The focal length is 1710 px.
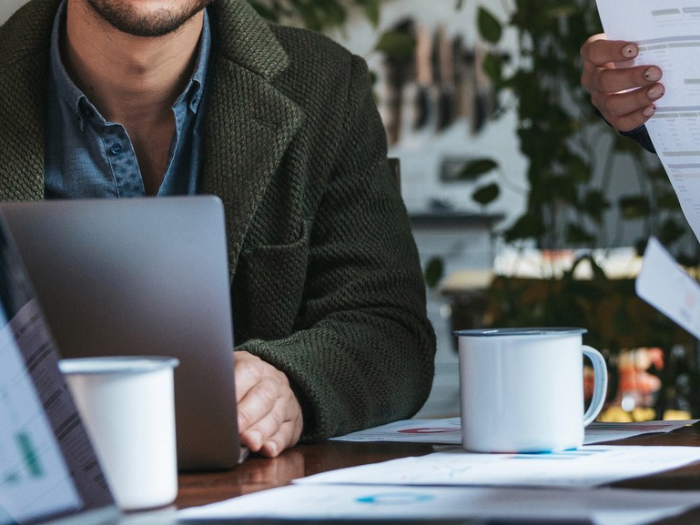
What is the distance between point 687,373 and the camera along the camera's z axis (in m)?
2.93

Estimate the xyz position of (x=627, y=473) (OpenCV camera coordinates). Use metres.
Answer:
(0.20, 0.15, 1.21)

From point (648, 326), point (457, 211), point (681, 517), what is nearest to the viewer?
point (681, 517)

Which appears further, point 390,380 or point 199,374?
point 390,380

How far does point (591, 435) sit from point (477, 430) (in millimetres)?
168

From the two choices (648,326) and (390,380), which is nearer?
(390,380)

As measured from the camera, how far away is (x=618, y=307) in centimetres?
283

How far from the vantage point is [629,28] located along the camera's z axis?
4.95ft

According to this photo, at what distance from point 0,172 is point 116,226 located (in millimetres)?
578

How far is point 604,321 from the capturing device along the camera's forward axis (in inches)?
112

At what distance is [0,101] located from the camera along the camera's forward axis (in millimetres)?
1917

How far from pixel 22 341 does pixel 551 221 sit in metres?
2.00

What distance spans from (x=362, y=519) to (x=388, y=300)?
0.83 m

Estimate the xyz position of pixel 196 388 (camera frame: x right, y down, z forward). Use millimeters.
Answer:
(-120, 98, 1351)

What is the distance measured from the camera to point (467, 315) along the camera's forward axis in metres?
4.17

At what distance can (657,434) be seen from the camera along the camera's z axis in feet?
4.99

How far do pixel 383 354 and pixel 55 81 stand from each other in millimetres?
554

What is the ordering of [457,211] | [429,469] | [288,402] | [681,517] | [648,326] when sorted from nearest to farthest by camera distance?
[681,517] → [429,469] → [288,402] → [648,326] → [457,211]

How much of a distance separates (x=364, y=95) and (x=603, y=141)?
4375 mm

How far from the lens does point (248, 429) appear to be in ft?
4.76

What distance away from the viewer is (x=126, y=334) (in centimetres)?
135

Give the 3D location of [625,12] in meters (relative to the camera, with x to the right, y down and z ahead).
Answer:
(0.24, -0.22, 1.49)

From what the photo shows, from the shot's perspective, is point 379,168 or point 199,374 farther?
point 379,168
